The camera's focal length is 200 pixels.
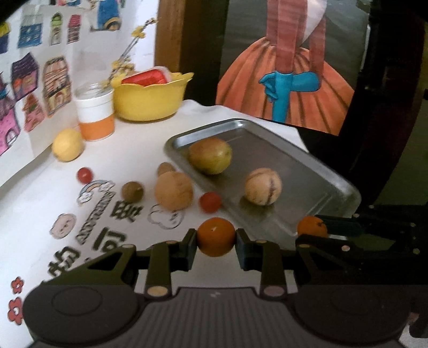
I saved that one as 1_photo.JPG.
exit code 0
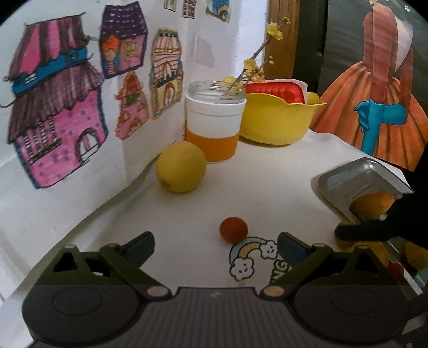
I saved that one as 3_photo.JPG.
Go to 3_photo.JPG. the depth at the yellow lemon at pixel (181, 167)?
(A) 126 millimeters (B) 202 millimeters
B
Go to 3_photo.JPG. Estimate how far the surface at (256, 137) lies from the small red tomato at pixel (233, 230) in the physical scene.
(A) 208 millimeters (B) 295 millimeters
A
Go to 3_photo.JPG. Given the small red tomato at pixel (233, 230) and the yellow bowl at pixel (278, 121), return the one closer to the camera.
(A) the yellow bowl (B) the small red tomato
B
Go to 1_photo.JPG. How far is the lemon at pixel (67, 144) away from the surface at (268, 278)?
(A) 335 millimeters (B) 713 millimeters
A
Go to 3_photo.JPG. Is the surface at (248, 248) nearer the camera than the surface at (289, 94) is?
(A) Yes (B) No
A
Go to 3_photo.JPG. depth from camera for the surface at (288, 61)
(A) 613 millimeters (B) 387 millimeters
B
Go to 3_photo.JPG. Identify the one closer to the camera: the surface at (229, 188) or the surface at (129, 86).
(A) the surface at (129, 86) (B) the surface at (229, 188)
A
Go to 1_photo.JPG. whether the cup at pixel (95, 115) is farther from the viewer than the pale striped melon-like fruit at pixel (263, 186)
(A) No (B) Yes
B
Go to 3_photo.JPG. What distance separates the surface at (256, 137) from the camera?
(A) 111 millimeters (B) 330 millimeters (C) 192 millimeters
B
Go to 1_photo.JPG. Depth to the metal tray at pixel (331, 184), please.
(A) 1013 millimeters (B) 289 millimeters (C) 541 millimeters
B
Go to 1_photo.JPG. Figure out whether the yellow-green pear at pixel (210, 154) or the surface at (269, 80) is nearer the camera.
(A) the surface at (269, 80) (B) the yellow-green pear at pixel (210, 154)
B
